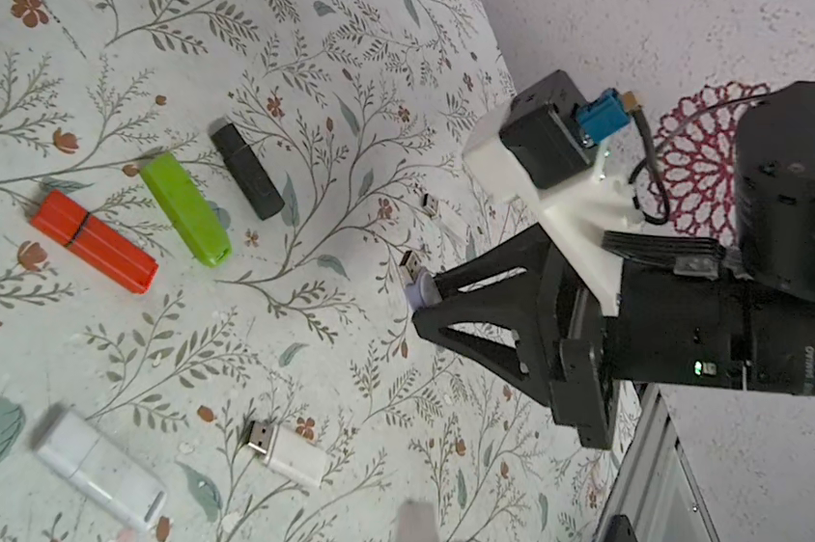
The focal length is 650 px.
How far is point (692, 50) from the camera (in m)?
0.687
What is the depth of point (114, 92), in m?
0.311
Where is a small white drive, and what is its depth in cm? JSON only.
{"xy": [81, 454], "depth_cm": 24.9}
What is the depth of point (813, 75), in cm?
64.0
